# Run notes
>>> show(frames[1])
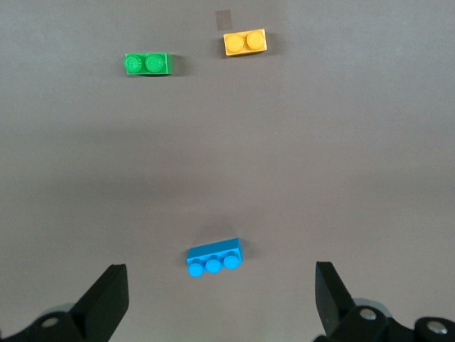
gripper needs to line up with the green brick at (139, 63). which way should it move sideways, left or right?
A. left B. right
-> A
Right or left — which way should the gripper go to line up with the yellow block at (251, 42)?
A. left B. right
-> B
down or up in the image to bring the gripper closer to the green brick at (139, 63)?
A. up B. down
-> A
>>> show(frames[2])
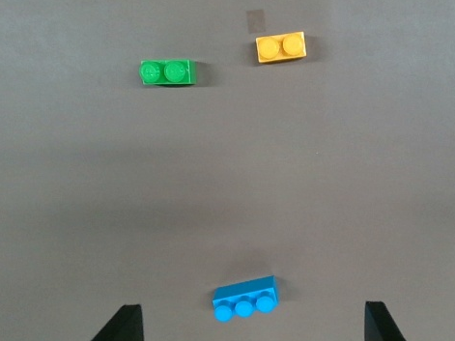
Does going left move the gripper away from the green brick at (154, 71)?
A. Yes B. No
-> B
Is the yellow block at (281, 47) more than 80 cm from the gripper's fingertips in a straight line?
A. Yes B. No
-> B
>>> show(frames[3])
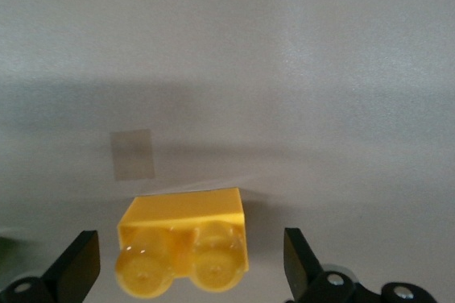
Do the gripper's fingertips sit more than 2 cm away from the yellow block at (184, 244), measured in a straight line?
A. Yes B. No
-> B
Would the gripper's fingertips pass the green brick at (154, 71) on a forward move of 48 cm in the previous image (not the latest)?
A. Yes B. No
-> A
